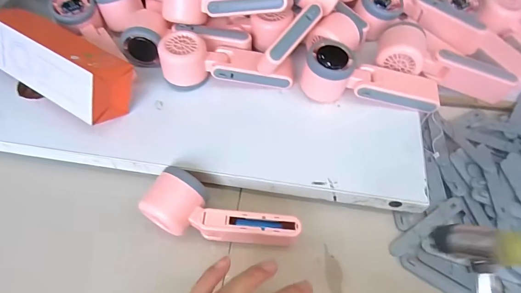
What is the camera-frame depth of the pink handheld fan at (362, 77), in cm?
41.7
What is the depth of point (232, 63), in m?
0.41
